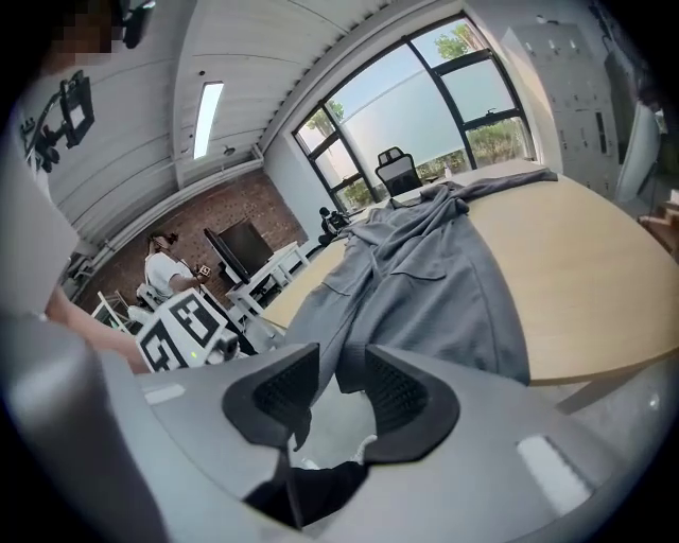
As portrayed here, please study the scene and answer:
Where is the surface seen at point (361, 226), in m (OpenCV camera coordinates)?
(0.071, -0.175, 0.660)

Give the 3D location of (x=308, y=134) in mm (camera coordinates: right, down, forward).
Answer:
(-707, -2607, 2538)

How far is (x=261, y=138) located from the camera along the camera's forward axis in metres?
2.539

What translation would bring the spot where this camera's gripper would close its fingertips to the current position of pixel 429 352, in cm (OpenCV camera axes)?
(10.6, 4.6, 5.4)

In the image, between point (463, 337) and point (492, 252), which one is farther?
point (492, 252)

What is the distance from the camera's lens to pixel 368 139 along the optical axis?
7.089 feet

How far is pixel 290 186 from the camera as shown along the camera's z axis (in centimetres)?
321.6

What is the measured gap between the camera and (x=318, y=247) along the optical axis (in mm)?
4110

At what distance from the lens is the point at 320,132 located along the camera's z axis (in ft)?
7.914

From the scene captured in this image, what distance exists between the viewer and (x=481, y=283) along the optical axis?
0.595 feet

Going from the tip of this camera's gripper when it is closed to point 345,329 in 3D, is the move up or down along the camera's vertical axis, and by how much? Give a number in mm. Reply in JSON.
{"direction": "down", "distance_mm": 48}

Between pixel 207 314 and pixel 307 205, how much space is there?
3.575m

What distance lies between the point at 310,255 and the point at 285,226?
92.5cm

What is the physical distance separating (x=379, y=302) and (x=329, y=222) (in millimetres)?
2467

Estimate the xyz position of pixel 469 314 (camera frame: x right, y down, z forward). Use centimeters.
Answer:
(15.3, 5.7, 16.2)

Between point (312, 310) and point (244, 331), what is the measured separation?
2.792 metres

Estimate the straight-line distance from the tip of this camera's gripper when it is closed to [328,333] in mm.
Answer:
186

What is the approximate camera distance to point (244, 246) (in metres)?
1.329

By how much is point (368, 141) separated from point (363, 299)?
2851 millimetres

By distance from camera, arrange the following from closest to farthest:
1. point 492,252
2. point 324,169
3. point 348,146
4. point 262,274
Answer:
point 492,252 → point 262,274 → point 348,146 → point 324,169

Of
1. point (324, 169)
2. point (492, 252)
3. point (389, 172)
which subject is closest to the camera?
point (492, 252)

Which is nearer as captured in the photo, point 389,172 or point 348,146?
point 389,172

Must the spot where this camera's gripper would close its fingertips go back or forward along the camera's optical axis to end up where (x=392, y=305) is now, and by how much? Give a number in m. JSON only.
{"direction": "forward", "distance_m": 0.124}

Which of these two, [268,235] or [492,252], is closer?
[492,252]

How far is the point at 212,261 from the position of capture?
246.0cm

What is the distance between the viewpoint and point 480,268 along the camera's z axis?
199 millimetres

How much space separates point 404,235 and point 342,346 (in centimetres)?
28.3
